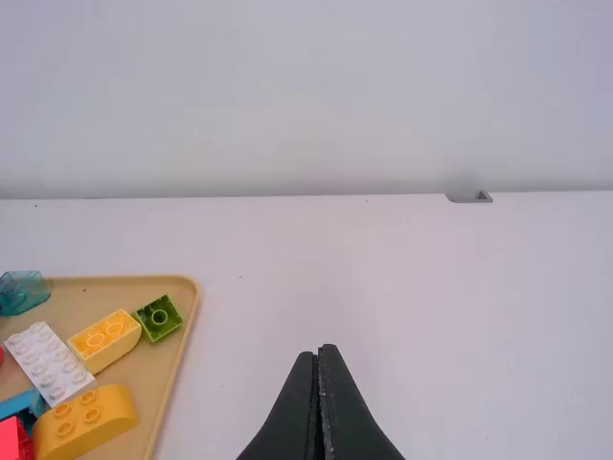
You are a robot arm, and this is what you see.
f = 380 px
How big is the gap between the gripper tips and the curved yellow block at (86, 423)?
23.3 centimeters

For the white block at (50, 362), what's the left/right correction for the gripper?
left: 21.3 centimeters

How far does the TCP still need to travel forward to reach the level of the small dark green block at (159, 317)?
20.1 centimeters

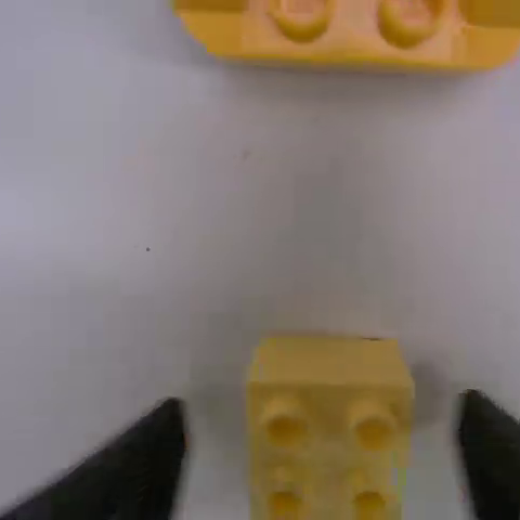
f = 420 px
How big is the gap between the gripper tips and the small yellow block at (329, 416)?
1.7 centimeters

